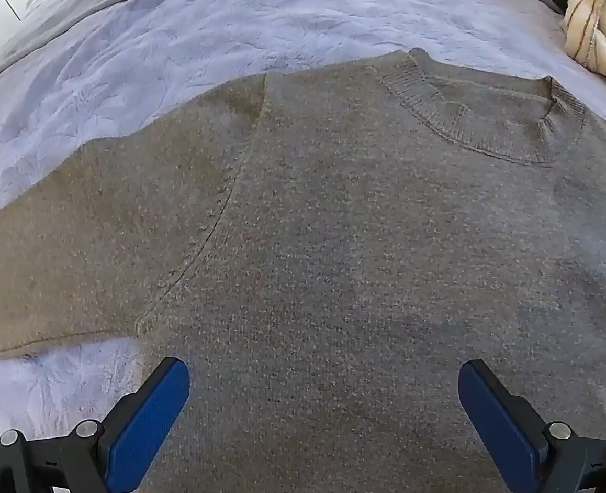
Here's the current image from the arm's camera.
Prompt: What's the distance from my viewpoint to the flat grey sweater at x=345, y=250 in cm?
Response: Approximately 14.9 cm.

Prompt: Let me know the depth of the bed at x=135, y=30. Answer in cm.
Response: Approximately 27.0 cm.

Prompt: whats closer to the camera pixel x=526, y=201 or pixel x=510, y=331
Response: Pixel x=510, y=331.

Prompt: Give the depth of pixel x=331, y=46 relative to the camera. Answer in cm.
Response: Approximately 21.5 cm.

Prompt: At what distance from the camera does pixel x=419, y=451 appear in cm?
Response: Approximately 11.1 cm.

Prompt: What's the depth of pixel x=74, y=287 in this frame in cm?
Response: Approximately 15.8 cm.

